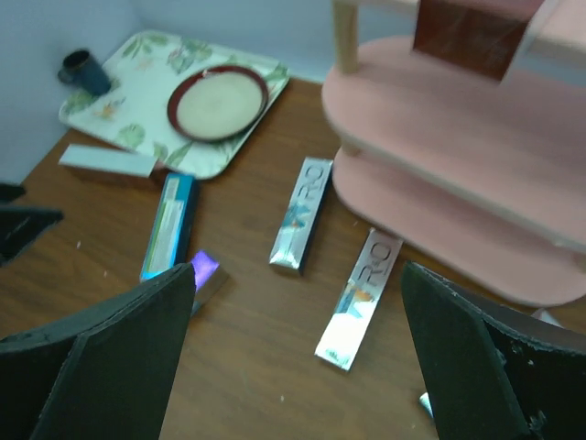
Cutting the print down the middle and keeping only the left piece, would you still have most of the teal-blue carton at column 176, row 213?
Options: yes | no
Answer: yes
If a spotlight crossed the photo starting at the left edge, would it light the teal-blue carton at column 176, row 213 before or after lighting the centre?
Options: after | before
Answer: before
